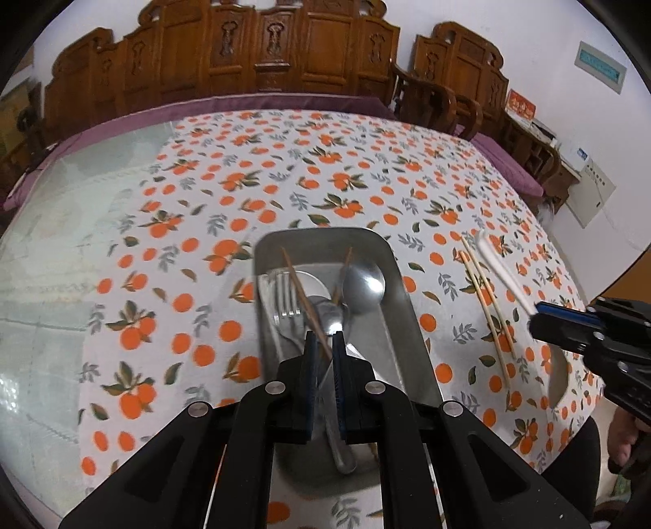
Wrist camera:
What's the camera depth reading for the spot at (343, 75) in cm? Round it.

91

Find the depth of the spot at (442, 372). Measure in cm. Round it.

22

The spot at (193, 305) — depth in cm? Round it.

22

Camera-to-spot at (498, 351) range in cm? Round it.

24

